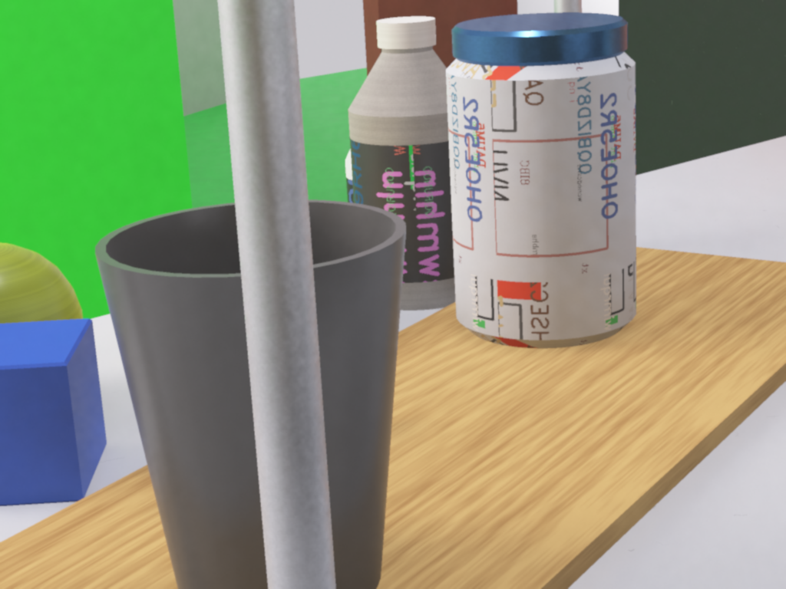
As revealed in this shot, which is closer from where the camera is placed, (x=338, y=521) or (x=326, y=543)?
(x=326, y=543)

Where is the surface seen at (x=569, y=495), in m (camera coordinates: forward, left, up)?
(0.502, -0.061, -0.070)

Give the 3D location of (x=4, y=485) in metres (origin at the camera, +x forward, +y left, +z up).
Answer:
(0.536, 0.144, -0.071)

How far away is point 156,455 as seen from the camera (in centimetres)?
41.7

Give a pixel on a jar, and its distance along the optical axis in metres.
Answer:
[543,178], 0.626 metres

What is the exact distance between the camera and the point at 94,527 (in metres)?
0.498

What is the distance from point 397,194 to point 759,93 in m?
1.325

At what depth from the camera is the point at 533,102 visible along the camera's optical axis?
0.617 metres

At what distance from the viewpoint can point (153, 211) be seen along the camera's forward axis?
200.1 cm

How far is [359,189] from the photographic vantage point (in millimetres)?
748

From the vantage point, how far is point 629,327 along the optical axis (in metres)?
0.676

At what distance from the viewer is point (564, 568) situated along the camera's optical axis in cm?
45.2

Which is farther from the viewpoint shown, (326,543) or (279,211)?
(326,543)

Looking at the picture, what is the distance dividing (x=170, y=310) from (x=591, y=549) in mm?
167

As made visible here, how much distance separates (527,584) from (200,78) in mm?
5143

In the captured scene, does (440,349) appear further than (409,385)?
Yes

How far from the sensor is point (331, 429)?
0.404 metres

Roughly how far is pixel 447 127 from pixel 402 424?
8.12 inches

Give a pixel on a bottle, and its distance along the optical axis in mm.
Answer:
(408, 155), 726 mm
